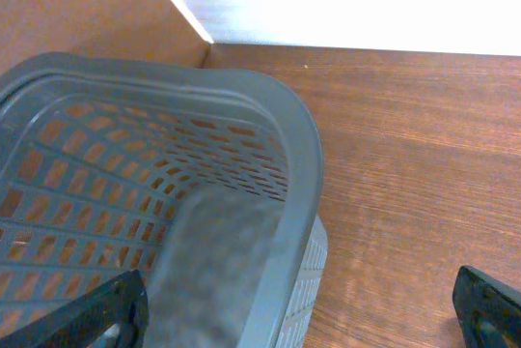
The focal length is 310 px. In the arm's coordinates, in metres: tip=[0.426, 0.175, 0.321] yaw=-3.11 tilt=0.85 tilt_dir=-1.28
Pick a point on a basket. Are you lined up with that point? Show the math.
Basket: pixel (281, 115)
Where the gripper would land, going straight down: (376, 291)
Error right in the picture: about -0.024 m
Error up in the picture: about 0.088 m
Picture right, in the arm's axes = (cos(yaw), sin(yaw)) = (cos(-3.11), sin(-3.11)) = (-1.000, -0.032)
Picture up, in the arm's axes = (-sin(yaw), cos(yaw)) = (0.032, -1.000)
Move = error right * picture right + error up * picture up = -0.024 * (-1.000, -0.032) + 0.088 * (0.032, -1.000) = (0.027, -0.087) m
New position = tip + move = (0.426, 0.175) + (0.027, -0.087) = (0.453, 0.088) m
Length of the move = sqrt(0.027^2 + (-0.087)^2) = 0.091 m
Lined up (within 0.02 m)? 0.091 >= 0.02, so no
